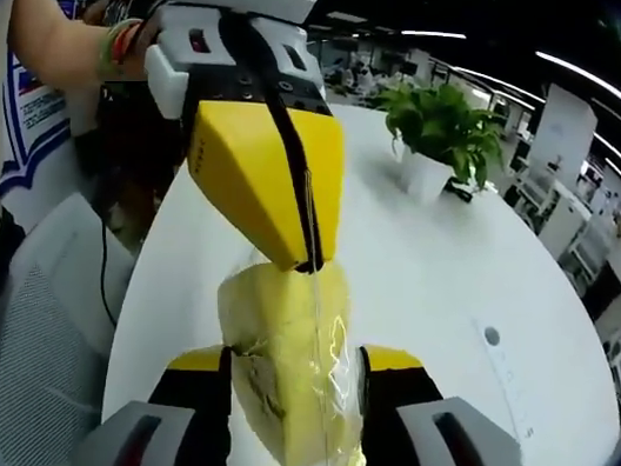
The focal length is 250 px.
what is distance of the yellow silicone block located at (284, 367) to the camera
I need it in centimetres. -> 7.0 centimetres
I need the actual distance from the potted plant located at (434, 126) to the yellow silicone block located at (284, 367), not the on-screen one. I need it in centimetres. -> 57.5 centimetres
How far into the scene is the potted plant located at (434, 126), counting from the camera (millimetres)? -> 477 millimetres
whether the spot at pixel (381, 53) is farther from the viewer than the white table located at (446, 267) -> yes
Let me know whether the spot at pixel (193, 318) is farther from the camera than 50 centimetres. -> no
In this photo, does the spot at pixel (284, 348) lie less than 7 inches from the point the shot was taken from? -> yes
